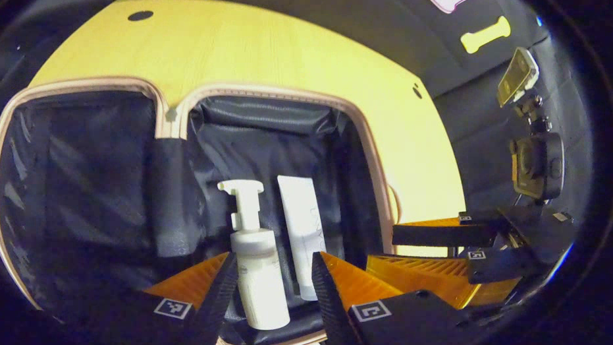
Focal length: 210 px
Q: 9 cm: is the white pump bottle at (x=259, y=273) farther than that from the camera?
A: Yes
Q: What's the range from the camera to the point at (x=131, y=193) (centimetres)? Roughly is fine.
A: Roughly 14 cm.
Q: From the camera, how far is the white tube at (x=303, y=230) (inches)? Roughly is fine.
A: Its depth is about 9 in.
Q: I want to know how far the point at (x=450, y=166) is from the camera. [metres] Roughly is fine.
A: Estimated at 0.59 m.
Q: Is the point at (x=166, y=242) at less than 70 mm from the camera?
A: No
